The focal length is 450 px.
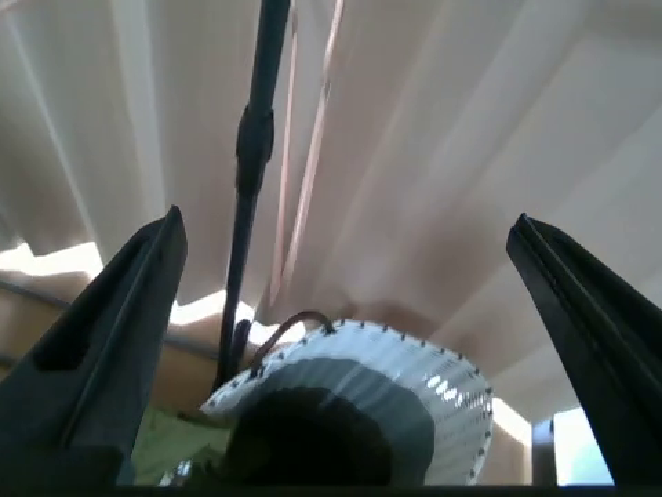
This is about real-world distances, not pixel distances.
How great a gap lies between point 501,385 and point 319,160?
2.503 feet

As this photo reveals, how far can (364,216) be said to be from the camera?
812mm

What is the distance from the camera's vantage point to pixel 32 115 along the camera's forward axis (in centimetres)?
70.3

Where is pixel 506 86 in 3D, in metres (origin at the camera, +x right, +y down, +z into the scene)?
(0.212, -0.196, 0.550)

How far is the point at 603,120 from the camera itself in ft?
1.89

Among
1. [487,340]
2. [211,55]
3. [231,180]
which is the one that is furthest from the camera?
[487,340]

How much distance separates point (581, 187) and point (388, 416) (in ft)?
1.75

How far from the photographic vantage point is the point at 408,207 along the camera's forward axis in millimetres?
776

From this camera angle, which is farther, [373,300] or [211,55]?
[373,300]

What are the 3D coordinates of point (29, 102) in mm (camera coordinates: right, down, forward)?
(-468, -226, 680)

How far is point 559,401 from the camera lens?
104.6cm

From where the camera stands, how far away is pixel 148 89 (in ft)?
2.05

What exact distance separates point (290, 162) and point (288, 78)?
16.0 centimetres

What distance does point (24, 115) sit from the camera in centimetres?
70.5

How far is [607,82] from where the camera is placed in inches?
20.88

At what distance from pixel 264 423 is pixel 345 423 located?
16.7 cm

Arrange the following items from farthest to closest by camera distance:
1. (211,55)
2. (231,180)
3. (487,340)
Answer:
1. (487,340)
2. (231,180)
3. (211,55)

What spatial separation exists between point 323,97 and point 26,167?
609 millimetres

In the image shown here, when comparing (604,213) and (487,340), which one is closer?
(604,213)

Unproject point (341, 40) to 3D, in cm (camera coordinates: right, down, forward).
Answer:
(1.1, -24.1, 52.4)

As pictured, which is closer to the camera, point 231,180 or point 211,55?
point 211,55

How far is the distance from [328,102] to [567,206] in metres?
0.39

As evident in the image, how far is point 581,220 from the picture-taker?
2.265ft
